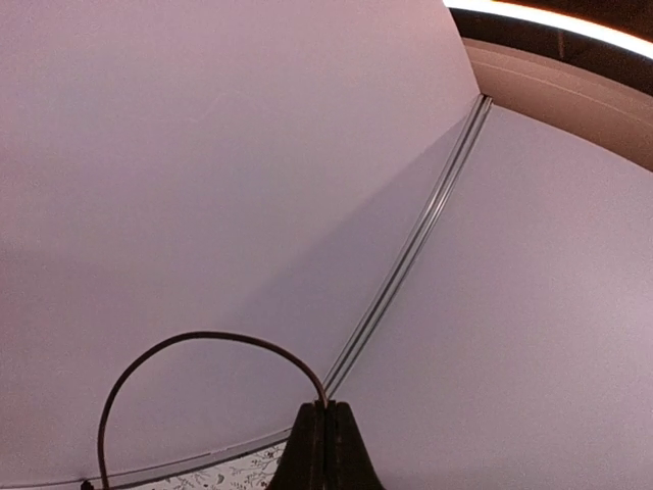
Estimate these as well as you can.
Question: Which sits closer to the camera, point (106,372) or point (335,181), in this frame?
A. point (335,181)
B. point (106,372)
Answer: B

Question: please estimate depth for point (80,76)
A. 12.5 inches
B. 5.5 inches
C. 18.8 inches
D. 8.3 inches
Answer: D

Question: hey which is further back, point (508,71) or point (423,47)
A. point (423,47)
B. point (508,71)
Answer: B

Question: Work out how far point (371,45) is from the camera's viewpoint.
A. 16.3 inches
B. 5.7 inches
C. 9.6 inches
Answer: A

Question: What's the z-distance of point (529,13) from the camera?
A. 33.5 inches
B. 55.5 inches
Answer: B

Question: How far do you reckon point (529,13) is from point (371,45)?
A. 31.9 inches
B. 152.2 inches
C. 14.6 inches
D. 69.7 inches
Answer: D

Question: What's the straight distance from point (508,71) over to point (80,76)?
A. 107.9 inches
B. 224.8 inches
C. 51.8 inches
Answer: A

